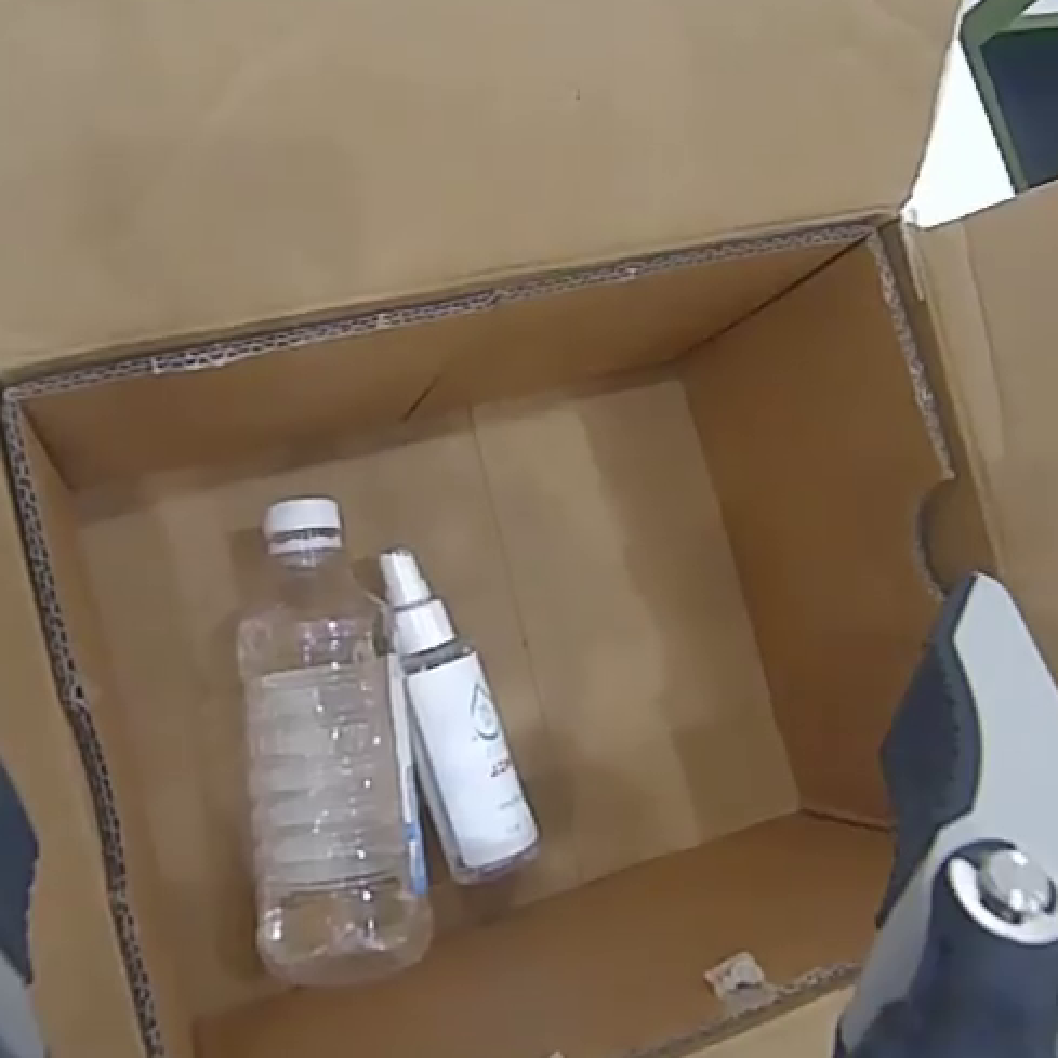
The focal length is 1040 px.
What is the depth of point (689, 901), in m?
0.406
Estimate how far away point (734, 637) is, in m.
0.494
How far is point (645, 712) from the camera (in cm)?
47.9
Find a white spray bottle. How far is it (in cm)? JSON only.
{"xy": [464, 728], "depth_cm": 41.9}
